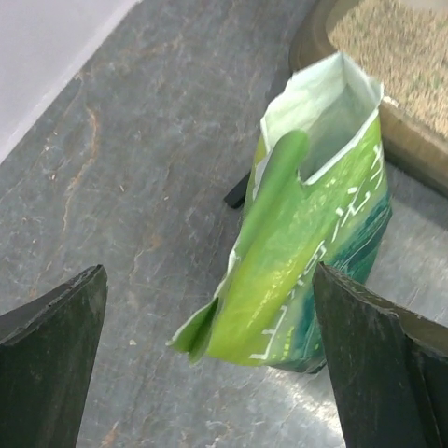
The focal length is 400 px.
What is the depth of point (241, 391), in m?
0.458
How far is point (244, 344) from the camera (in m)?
0.248
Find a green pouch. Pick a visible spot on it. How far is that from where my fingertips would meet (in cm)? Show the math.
Where the fingertips would meet: pixel (210, 275), depth ≈ 14.9 cm
Green pouch: pixel (317, 204), depth ≈ 24.6 cm
Forward = object depth - fingertip depth = 24.6 - 14.9 = 9.7 cm
Right of the fingertips ≈ 6.4 cm
Down from the fingertips ≈ -3.1 cm
Straight-line distance = sqrt(forward^2 + right^2 + down^2) = sqrt(9.7^2 + 6.4^2 + (-3.1)^2) = 12.0 cm
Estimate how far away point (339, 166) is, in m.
0.247
